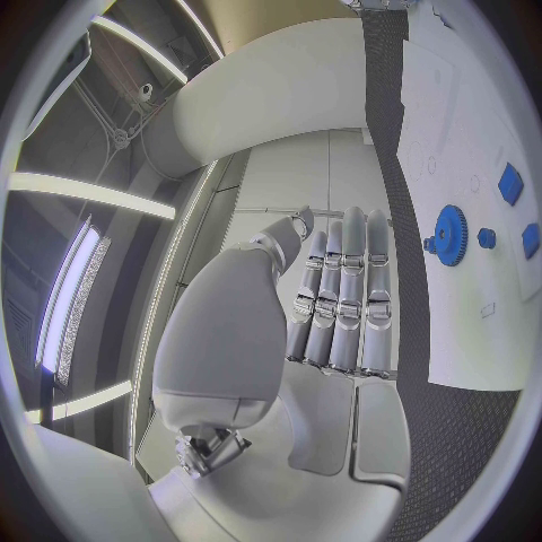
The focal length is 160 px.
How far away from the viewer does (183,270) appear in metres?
1.58

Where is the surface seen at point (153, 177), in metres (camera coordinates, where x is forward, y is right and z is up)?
(1.353, -1.415, 0.888)

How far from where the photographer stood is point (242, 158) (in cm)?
204.5

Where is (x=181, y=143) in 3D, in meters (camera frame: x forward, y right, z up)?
(1.272, -0.999, 1.112)

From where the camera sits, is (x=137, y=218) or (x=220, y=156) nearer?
(x=137, y=218)

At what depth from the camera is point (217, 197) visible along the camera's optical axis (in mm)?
1944

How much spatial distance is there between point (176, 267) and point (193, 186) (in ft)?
2.64

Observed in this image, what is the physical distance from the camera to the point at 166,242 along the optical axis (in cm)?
129.2

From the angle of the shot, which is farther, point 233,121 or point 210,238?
point 210,238

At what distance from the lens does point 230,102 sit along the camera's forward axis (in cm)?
101.4

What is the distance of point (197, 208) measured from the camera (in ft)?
5.94

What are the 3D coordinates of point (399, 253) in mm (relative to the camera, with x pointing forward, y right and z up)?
(305, 310, 37)

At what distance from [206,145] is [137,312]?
59.27 inches

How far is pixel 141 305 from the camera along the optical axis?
104.5 cm

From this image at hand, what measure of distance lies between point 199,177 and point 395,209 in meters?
2.03

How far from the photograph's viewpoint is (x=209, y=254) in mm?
1629

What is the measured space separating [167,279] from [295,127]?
1.77 metres

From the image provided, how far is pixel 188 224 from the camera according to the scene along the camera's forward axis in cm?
167.1

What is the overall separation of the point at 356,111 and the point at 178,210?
194.5 cm

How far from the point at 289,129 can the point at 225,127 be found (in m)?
0.64
